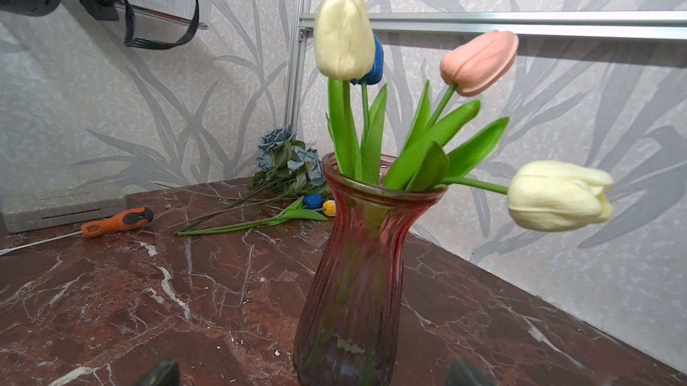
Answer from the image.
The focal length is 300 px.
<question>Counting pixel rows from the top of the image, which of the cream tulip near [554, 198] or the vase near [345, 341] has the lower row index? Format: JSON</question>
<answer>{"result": "the cream tulip"}</answer>
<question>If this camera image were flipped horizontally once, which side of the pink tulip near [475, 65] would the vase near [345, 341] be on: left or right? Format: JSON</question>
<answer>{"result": "right"}</answer>
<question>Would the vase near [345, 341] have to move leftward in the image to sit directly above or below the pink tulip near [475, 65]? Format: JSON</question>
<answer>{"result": "no"}</answer>
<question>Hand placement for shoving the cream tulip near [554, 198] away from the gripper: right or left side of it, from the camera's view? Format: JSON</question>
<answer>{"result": "left"}</answer>
